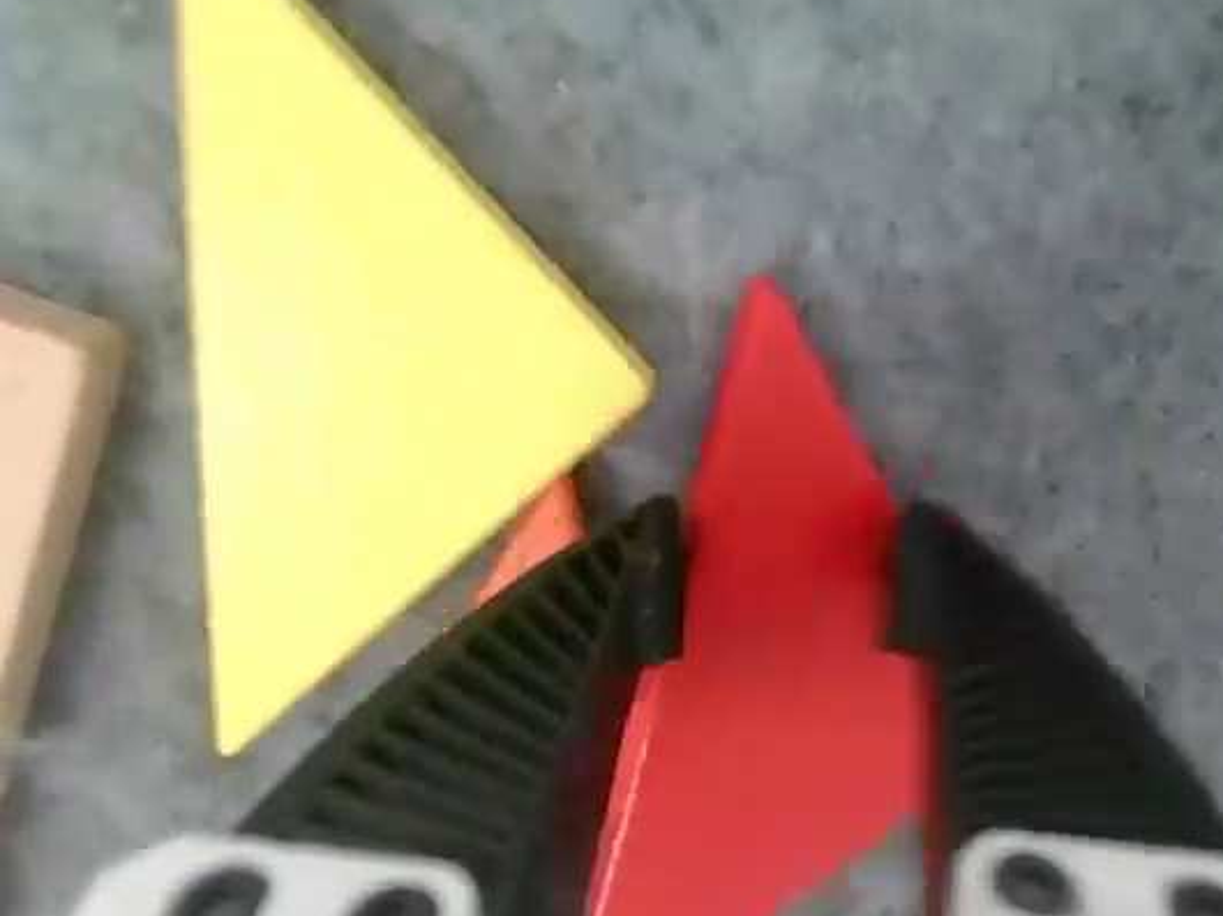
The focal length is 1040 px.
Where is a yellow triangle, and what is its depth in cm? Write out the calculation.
Position in the image: (402, 370)
Edge pixels: (194, 328), (588, 306)
Span in pixels = √((588 - 194)² + (328 - 306)²) = 395 px
True span ≈ 4.4 cm
Depth = focal length × true span / span in pixels = 1040 × 4.4 / 395 = 11.6 cm
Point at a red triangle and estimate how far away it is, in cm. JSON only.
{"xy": [771, 755], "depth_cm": 13.3}
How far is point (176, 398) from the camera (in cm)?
12.5
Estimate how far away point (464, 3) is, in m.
0.12
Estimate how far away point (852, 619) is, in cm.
12.8
